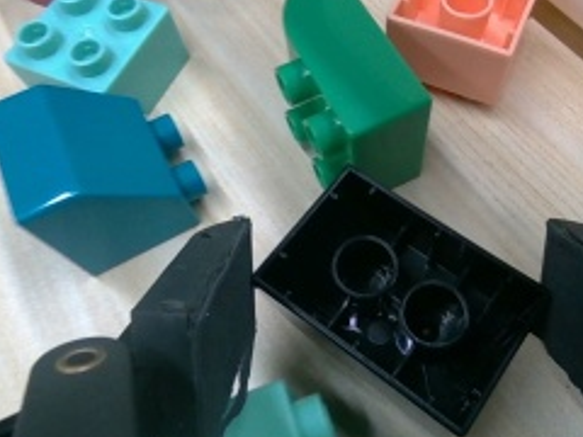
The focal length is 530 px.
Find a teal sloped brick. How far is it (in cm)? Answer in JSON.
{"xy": [86, 180], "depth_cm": 10.5}
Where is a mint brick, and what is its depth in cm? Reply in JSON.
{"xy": [98, 44], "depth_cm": 13.0}
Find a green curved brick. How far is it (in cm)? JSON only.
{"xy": [360, 76], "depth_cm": 11.1}
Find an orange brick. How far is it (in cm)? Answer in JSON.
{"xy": [467, 20], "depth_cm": 13.0}
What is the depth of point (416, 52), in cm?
13.3
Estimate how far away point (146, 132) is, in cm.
12.5
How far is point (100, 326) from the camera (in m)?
0.122
